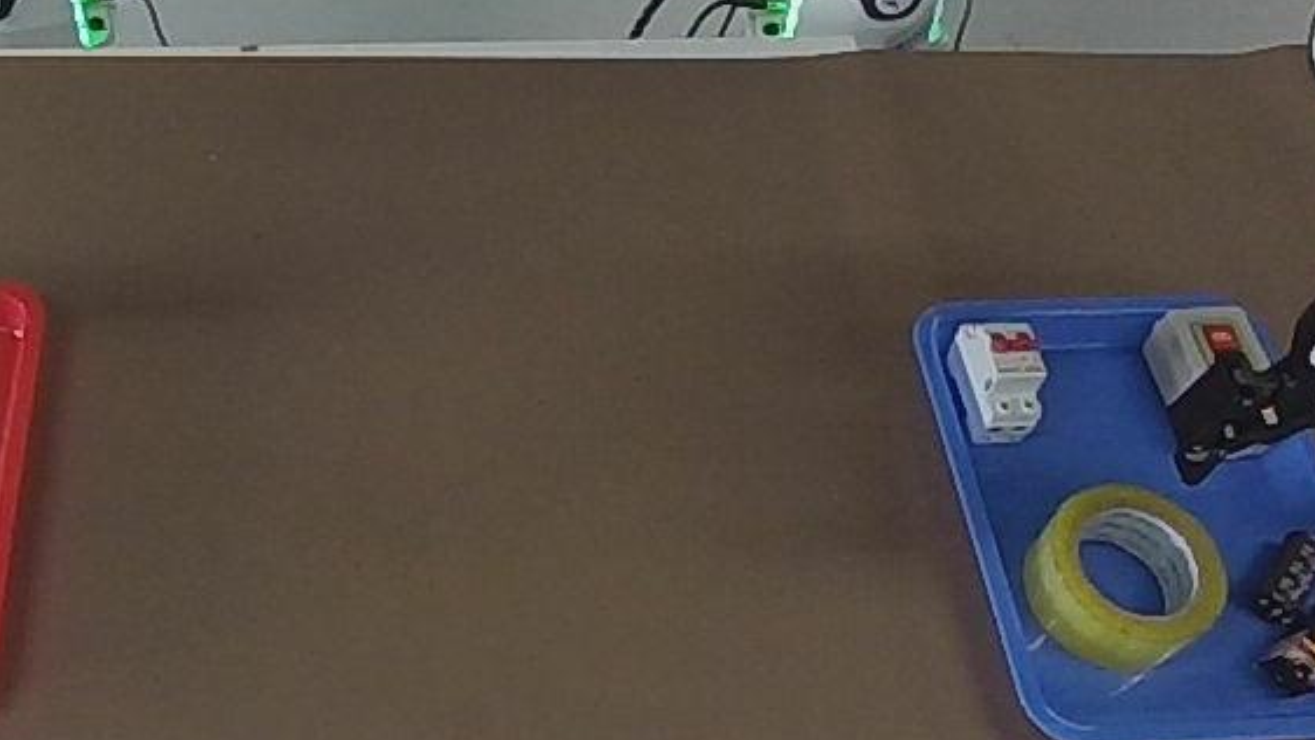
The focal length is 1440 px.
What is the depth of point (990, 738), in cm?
90.1
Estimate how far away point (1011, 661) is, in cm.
90.6
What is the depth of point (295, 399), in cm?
104.2
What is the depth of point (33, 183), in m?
1.158
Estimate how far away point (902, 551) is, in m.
0.977
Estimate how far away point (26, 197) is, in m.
1.148
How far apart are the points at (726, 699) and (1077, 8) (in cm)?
152.7
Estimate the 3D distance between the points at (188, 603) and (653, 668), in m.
0.307
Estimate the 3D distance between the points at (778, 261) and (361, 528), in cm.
39.9
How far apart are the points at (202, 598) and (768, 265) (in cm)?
50.3
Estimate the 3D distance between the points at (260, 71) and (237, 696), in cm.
56.3
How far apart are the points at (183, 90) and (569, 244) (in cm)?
35.9
